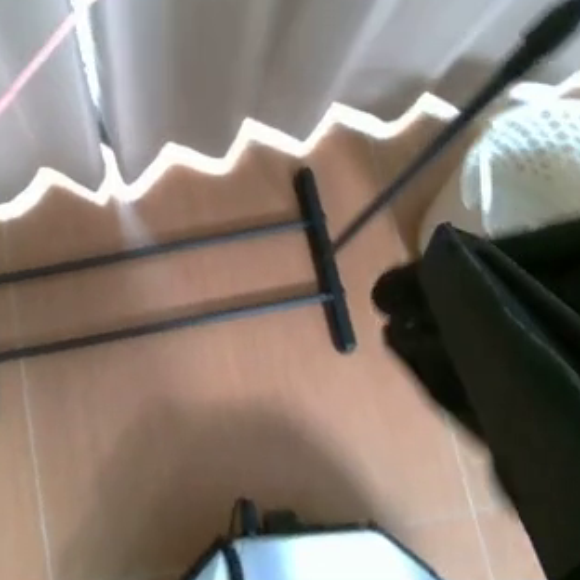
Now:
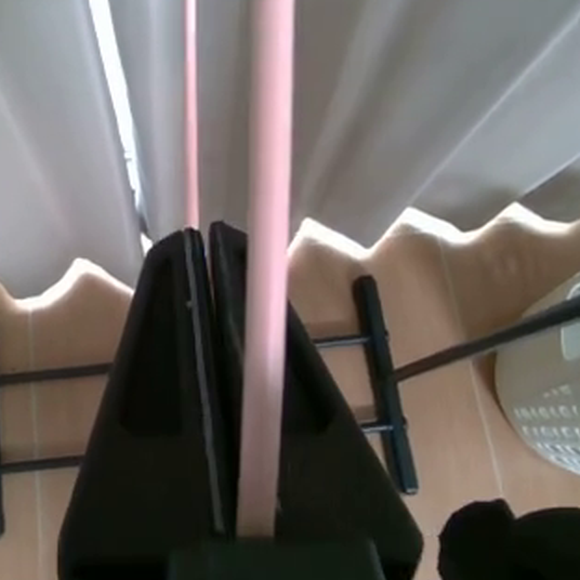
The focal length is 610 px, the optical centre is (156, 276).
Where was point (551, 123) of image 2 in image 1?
[444, 6]
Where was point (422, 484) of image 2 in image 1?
[360, 340]
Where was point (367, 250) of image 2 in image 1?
[302, 143]
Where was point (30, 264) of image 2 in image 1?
[1, 172]
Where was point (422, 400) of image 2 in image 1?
[356, 270]
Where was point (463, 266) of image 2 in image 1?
[390, 156]
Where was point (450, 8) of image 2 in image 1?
out of view
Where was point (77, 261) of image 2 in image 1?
[41, 169]
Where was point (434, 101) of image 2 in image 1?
out of view
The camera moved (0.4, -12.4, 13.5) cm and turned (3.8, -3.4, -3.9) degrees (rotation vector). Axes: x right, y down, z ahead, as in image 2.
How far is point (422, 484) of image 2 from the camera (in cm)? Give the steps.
Same point in image 1: (360, 340)
Lens distortion: small
With the camera's turn undone = (360, 340) rotated by (-3.8, 3.4, 3.9) degrees = (397, 399)
Shift in y = 399 - 484 = -85 px
Pixels from centre = 399 - 276 = 123 px
Depth = (focal length * move down - pixels from centre * move ahead) / shift = (610 * (-12.4) - 123 * 13.5) / (-85) = (-7564 - 1660.5) / (-85) = -9224.5 / (-85) = 108.5 cm
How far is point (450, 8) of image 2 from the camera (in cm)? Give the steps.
Same point in image 1: out of view, so can't triangulate
Depth ≈ 59.6 cm
